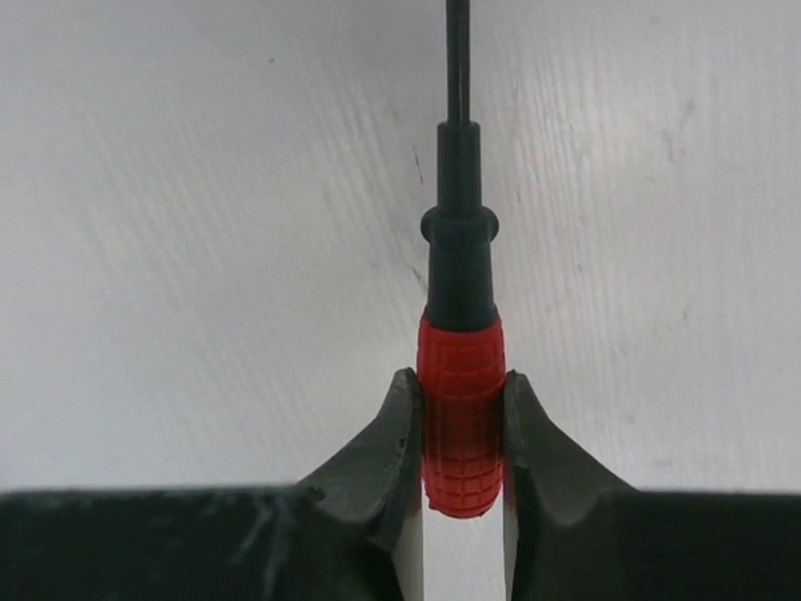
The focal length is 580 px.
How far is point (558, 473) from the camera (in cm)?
8.0
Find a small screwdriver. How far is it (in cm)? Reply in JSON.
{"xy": [461, 409], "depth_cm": 12.8}
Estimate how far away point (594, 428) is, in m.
0.249
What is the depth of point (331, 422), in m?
0.240
